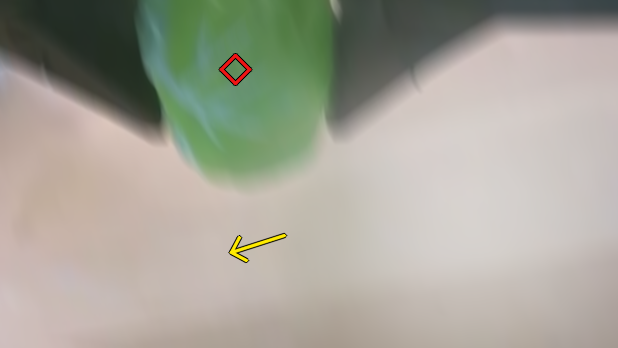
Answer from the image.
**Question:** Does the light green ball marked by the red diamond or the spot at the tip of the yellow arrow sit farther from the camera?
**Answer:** spot at the tip of the yellow arrow

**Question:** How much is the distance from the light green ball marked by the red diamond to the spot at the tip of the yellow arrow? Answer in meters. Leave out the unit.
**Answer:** 0.07

